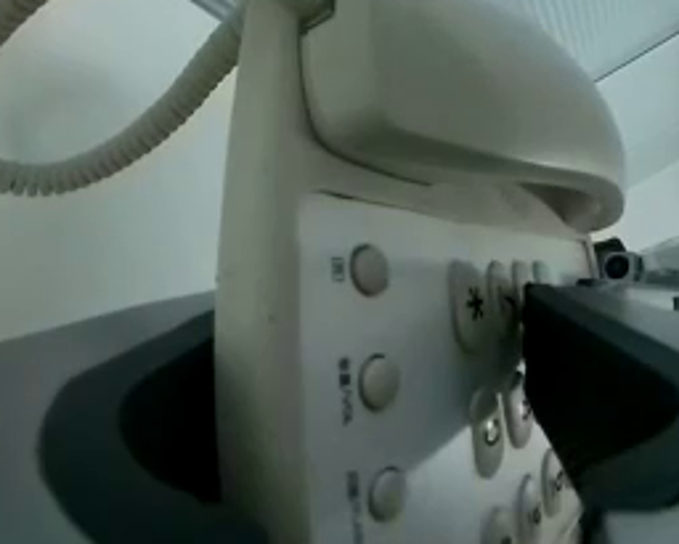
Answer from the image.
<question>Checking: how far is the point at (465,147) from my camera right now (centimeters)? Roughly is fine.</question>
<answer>6</answer>
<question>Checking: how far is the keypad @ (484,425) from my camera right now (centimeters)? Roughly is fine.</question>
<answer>10</answer>
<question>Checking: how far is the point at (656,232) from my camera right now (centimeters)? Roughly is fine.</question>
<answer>261</answer>
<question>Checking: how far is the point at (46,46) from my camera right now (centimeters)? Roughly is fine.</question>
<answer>25</answer>
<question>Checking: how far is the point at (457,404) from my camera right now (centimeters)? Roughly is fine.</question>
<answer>9</answer>
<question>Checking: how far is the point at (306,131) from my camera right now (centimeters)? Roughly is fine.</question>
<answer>6</answer>
